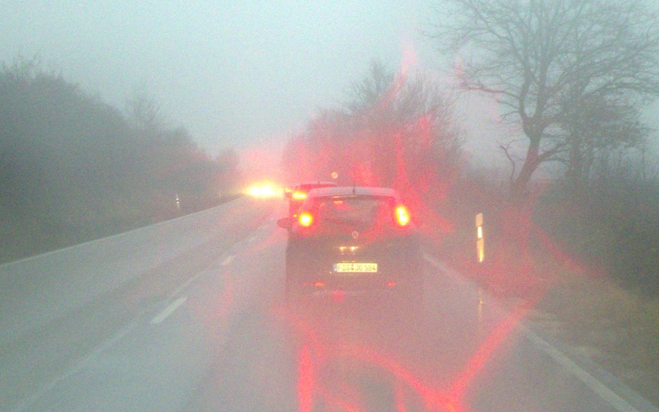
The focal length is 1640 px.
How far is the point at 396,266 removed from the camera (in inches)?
737

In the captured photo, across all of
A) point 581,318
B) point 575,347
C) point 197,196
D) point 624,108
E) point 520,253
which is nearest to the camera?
point 575,347

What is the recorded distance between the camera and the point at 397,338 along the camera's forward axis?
61.2 feet

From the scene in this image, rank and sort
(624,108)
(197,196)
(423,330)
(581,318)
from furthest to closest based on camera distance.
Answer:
1. (197,196)
2. (624,108)
3. (423,330)
4. (581,318)

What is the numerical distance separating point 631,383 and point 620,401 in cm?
56

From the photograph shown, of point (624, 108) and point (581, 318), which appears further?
point (624, 108)

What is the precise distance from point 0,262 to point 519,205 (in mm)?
9208

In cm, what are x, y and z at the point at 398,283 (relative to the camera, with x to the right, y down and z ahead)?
(78, 88, 1864)

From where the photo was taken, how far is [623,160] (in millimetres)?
39422

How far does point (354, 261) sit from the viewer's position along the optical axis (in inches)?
734

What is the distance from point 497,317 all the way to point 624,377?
1561cm

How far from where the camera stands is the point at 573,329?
16.7 meters

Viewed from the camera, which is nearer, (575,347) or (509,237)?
(575,347)

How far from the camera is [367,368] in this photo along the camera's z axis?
18.6 meters

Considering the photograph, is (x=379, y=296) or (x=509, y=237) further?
(x=509, y=237)

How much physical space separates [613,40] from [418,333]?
3379 centimetres

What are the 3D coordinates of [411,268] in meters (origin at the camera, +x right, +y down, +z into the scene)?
(0.94, 0.71, 18.65)

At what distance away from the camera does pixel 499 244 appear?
95.1ft

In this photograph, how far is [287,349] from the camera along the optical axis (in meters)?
18.6

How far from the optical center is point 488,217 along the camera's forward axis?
2896 centimetres

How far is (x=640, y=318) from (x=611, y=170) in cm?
2319

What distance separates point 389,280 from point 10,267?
40.2 feet

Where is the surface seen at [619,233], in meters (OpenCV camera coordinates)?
(5.71, 0.54, 32.14)
